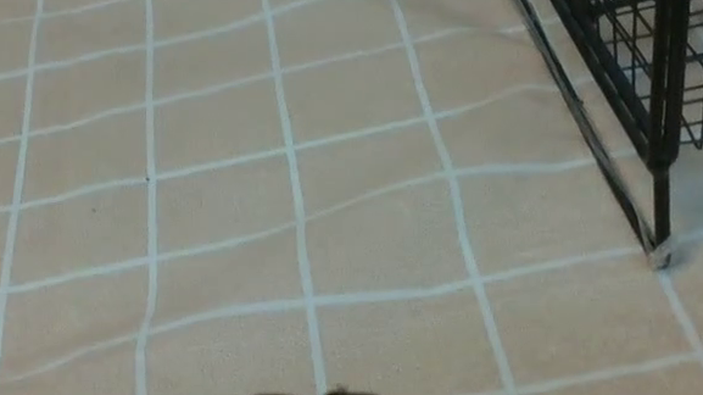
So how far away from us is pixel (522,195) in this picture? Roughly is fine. Its depth is about 13 inches.
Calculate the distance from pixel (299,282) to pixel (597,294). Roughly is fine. My estimate is 3 inches.
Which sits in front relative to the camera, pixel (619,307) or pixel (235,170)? Going with pixel (619,307).
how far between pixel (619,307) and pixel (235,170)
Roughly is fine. Close to 5 inches.
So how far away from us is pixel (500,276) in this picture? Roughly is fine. Estimated at 13 inches.
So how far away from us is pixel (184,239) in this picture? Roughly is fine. I'd say 14 inches.
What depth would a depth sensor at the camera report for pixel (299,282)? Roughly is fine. The depth is 13 inches.
